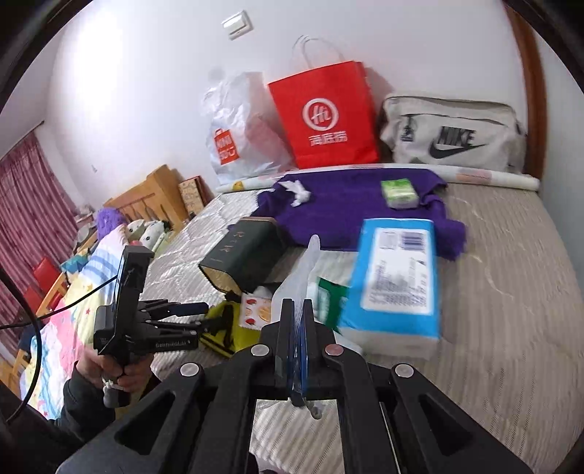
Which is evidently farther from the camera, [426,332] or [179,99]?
[179,99]

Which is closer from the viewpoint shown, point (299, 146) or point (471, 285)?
point (471, 285)

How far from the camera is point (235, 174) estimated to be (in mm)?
620

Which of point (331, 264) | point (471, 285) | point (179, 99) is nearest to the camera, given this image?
point (471, 285)

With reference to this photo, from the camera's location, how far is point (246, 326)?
22.9 cm

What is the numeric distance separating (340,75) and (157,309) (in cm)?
55.9

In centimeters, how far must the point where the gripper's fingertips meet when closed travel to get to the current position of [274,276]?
21.2

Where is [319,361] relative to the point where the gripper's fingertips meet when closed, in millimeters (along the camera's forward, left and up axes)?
(-54, -8, -6)

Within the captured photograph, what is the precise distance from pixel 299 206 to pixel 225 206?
25.2cm

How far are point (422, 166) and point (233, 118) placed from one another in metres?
0.481

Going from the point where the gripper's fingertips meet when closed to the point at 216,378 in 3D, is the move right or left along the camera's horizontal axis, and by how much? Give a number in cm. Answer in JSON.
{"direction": "left", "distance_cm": 2.8}

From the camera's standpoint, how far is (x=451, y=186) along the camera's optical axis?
0.370 metres

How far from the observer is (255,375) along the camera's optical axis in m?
0.068

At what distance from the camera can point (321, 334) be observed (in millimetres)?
92

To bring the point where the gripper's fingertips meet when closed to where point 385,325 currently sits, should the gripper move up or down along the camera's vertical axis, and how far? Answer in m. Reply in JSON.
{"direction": "down", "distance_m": 0.028}

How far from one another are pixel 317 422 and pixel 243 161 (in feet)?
1.966

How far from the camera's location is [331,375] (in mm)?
70

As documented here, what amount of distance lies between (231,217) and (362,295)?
1.404 ft

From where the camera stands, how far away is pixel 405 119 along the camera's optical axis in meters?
0.398

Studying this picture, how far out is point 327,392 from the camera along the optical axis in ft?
0.214

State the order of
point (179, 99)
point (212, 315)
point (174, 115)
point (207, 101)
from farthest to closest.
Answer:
point (174, 115) > point (179, 99) > point (207, 101) > point (212, 315)

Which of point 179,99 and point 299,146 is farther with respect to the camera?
point 179,99

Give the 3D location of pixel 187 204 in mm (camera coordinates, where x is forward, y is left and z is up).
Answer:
(1021, 546, 215)

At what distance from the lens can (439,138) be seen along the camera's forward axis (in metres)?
0.360

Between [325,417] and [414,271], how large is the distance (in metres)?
0.166

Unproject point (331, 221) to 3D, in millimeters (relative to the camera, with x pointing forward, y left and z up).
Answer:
(391, -61, 46)

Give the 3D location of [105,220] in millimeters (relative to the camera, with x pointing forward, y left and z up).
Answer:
(1371, 1602, 222)
